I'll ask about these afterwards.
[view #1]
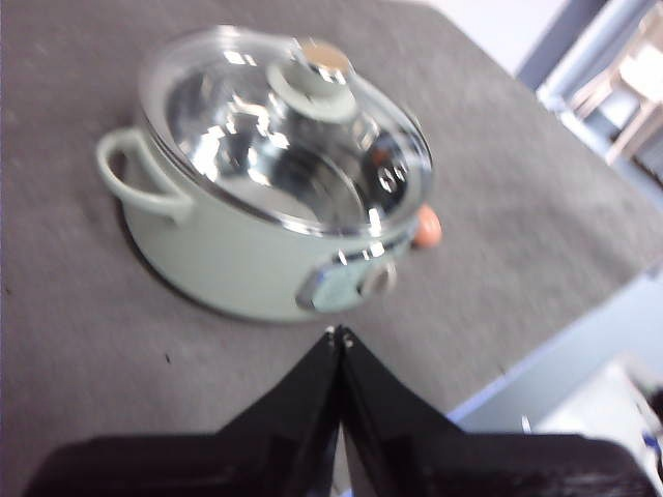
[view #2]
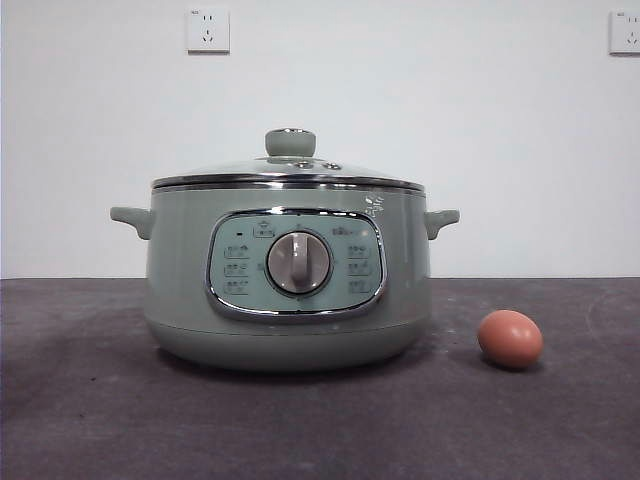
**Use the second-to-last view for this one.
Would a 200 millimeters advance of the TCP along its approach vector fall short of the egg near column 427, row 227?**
Yes.

